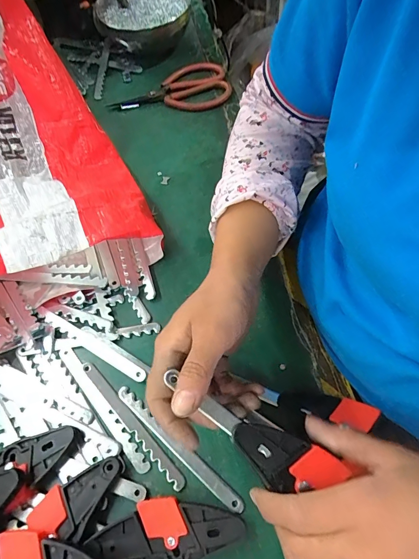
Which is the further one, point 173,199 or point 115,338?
point 173,199

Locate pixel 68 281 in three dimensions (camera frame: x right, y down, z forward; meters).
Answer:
(-0.157, 0.002, 0.392)

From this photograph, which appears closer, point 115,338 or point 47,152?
point 115,338

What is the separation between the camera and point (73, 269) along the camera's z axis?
15.61 inches

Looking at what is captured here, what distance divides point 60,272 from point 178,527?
0.275m

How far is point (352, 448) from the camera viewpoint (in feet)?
0.785

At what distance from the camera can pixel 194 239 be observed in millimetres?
431

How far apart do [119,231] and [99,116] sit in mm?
259

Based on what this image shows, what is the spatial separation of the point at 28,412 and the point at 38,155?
29.4cm

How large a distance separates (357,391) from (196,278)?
0.666ft

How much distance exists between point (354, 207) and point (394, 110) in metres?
0.067

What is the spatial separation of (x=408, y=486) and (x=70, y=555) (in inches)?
9.36

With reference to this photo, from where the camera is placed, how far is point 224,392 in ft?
0.960

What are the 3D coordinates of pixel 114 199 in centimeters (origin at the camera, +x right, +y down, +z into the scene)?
(-10.9, -9.2, 40.4)

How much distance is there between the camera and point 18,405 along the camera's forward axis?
1.130 ft

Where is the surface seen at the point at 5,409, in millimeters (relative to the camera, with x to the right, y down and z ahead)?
(-199, 126, 343)

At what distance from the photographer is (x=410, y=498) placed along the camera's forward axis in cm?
19.9

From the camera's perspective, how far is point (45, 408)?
13.27 inches

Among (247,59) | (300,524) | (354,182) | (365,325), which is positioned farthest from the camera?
(247,59)

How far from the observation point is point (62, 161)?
0.444m

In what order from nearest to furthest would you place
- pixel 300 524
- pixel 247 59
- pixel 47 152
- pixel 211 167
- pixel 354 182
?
pixel 300 524 < pixel 354 182 < pixel 47 152 < pixel 211 167 < pixel 247 59

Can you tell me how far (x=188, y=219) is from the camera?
445mm

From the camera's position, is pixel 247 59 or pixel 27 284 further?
pixel 247 59
